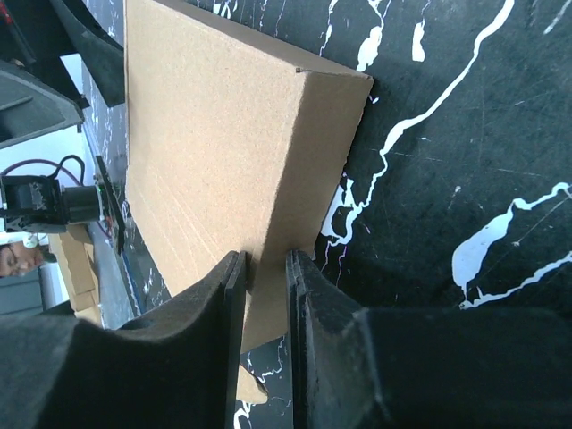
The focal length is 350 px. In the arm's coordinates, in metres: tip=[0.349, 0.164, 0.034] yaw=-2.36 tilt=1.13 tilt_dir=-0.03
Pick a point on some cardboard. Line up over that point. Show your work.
Cardboard: at (245, 120)
Going straight down, the gripper lands at: (308, 249)
Error right in the picture ≈ 0.004 m
Error up in the picture ≈ 0.055 m
Picture right, in the arm's axes = (cos(yaw), sin(yaw)) = (cos(-2.36), sin(-2.36)) = (-0.710, -0.704)
Picture up, in the arm's axes = (-sin(yaw), cos(yaw)) = (0.704, -0.710)
Move = error right × picture right + error up × picture up = 0.004 × (-0.710, -0.704) + 0.055 × (0.704, -0.710) = (0.036, -0.042) m
New position = tip + move = (0.349, 0.164) + (0.036, -0.042) = (0.385, 0.122) m
Length of the move = √(0.036² + (-0.042)²) = 0.055 m
Lined up before moving (within 0.02 m)? 0.055 ≥ 0.02, so no
